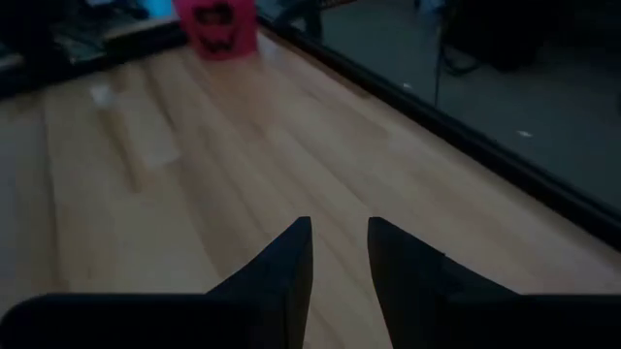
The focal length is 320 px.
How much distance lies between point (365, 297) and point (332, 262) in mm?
38

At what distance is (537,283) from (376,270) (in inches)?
8.36

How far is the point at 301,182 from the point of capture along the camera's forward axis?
0.324 meters

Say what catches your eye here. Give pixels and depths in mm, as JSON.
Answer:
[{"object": "pink bucket", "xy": [215, 27], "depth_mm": 485}]

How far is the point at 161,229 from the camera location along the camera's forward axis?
0.294 metres

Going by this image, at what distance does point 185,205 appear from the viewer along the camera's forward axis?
1.026ft

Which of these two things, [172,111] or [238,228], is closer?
[238,228]

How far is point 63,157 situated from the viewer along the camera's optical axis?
0.376 meters

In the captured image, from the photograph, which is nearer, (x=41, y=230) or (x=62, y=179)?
(x=41, y=230)

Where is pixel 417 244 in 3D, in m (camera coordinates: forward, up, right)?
(0.083, -0.018, 0.027)

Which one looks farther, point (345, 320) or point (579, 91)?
point (579, 91)

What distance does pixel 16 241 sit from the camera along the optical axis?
29.3cm

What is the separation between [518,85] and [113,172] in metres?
2.145

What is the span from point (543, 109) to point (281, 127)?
1.844m

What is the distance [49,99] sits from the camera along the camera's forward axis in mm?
478

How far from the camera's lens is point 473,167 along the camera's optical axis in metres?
0.323

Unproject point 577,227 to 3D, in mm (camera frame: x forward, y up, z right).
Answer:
(266, -43, 225)

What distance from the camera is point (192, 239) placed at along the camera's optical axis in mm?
283
